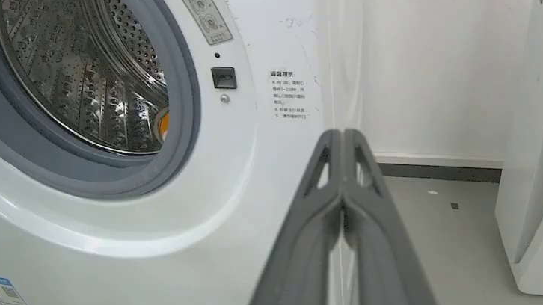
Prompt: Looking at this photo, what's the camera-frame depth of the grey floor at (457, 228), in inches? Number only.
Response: 30.4

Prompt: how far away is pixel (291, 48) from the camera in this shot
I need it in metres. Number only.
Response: 0.306

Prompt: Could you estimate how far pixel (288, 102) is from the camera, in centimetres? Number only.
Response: 33.4

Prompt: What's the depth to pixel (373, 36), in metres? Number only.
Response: 0.786

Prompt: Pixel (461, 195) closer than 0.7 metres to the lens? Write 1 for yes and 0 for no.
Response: 0

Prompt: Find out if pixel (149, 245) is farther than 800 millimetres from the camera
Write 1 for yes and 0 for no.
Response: 0

